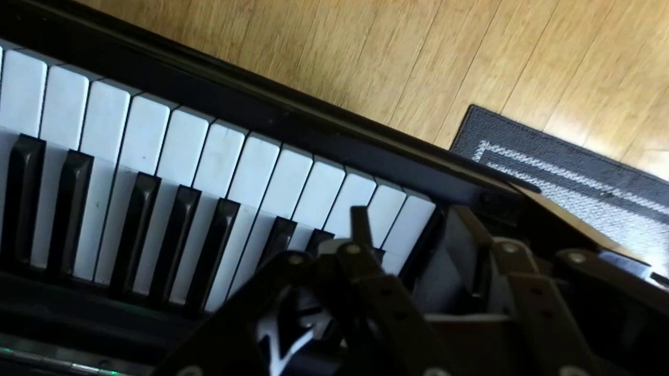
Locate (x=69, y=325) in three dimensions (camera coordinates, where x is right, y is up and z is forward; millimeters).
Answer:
(-176, -89, 253)

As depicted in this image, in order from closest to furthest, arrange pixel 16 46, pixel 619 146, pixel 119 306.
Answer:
pixel 16 46
pixel 119 306
pixel 619 146

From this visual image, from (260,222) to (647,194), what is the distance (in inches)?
52.18

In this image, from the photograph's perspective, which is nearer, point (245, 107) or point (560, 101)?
point (245, 107)

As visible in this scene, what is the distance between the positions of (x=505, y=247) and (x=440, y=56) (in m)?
0.97

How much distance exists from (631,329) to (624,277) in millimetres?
15

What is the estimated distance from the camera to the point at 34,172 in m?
0.24

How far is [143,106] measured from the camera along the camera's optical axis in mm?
235

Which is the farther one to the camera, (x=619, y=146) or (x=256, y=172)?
(x=619, y=146)

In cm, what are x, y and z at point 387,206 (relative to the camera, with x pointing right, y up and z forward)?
(3.6, -1.2, 27.4)

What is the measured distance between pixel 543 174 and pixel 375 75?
56.9cm

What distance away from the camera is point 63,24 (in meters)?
0.23

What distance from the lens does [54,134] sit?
9.37 inches

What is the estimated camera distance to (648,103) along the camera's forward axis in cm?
105.2

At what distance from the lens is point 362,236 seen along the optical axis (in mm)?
137

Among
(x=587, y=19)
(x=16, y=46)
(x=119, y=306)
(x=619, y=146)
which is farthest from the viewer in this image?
(x=619, y=146)

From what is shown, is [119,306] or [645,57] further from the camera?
[645,57]

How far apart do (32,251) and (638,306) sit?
0.34 metres

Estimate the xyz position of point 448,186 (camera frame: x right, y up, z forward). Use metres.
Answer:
(0.084, 0.003, 0.290)

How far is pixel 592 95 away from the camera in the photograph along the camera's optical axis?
3.405 ft

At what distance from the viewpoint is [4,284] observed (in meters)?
0.26

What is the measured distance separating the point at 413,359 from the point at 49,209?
27.7cm

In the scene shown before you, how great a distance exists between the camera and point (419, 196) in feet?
0.92
